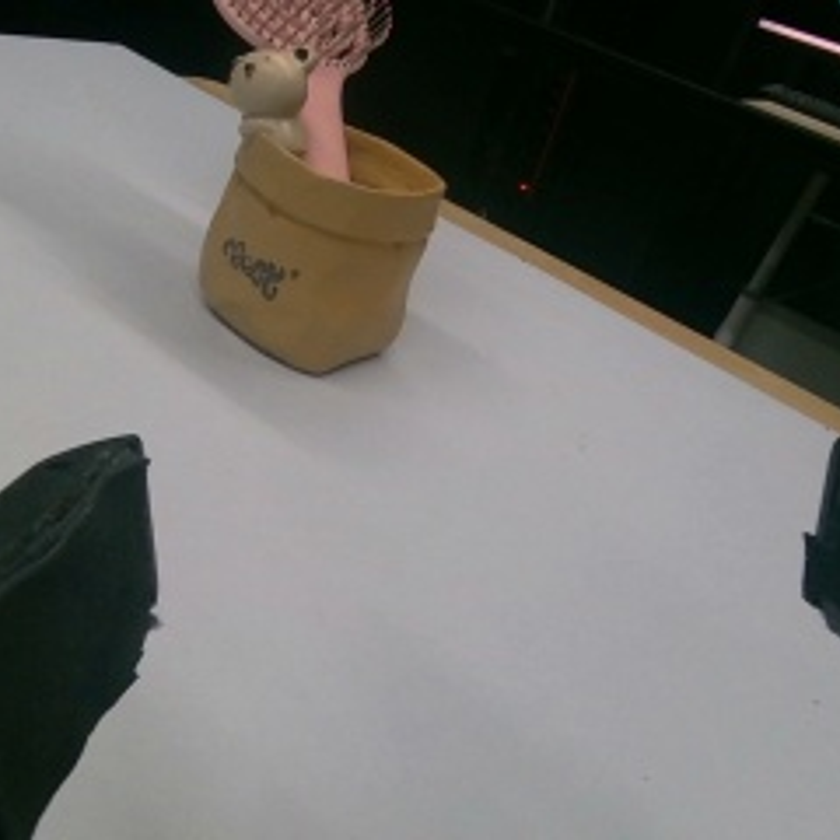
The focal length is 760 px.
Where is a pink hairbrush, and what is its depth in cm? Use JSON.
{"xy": [355, 36], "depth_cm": 30.4}
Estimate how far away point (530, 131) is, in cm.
189.6
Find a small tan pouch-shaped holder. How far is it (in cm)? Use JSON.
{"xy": [313, 239], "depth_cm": 26.6}
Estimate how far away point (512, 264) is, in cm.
47.2
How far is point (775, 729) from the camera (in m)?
0.215
